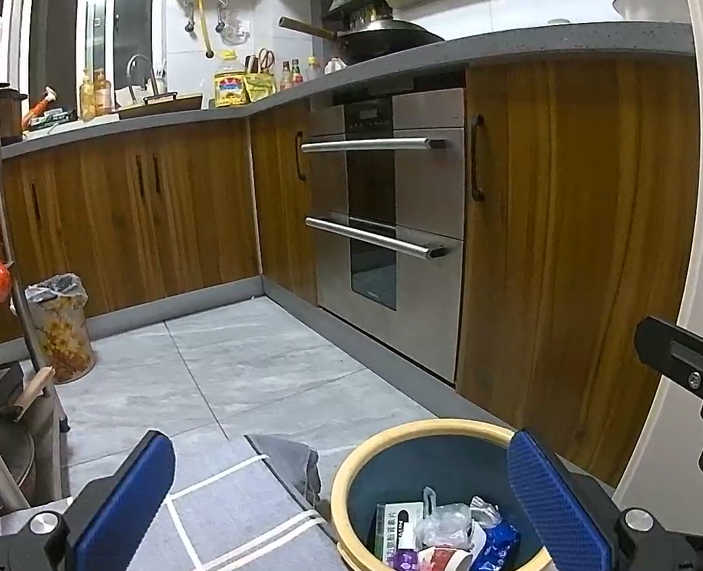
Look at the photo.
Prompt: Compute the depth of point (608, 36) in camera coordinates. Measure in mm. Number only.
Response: 397

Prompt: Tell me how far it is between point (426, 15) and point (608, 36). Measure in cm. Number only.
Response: 119.2

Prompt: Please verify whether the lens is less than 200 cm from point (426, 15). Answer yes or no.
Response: yes

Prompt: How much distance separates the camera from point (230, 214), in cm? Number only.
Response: 157.7

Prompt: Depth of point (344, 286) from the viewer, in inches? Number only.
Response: 46.0

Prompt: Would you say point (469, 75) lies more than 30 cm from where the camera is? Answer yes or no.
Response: yes

